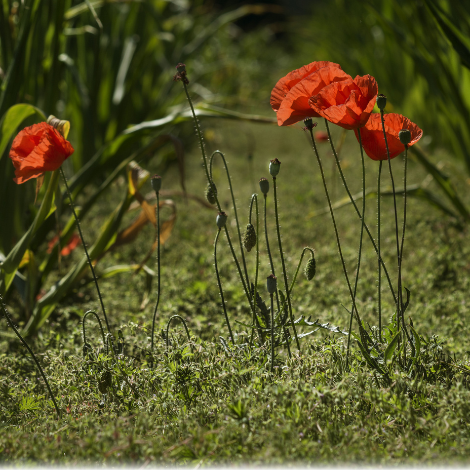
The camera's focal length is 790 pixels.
**Quick one: depth of the red poppy flower located at [303, 90]?**
Roughly 773 millimeters from the viewpoint.

**I'm checking: the curved poppy stem located at [333, 220] further than 2000 millimeters from the camera?**
Nope.

**Along the viewing direction, how far away is the point at [82, 375]?**
884 millimeters, roughly.

**Is the point at [259, 352] less than 400 millimeters from the camera?**
Nope.

**Estimate how far from the lens the point at [307, 363] is.**
It's 853 millimeters away.

